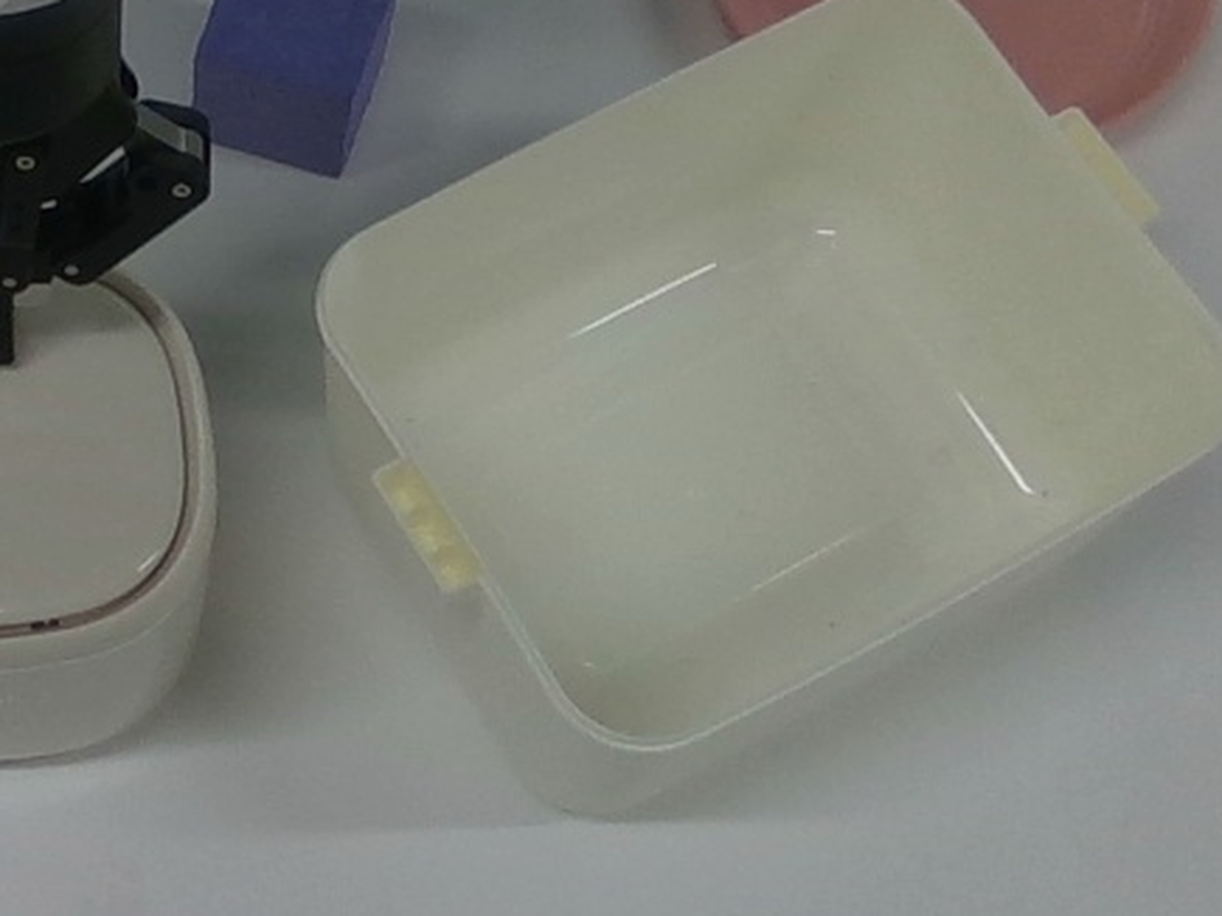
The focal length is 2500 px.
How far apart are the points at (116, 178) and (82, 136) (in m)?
0.038
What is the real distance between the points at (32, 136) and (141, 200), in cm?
6.2
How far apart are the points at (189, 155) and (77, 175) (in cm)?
3.2
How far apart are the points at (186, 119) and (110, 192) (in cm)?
3.1
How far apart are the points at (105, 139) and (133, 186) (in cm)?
2.2
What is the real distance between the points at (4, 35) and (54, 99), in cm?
3.1
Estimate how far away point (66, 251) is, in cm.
71.4
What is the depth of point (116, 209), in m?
0.701
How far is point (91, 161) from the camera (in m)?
0.681
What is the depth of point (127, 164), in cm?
69.1
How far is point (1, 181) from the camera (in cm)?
68.7
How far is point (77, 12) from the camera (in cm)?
61.4
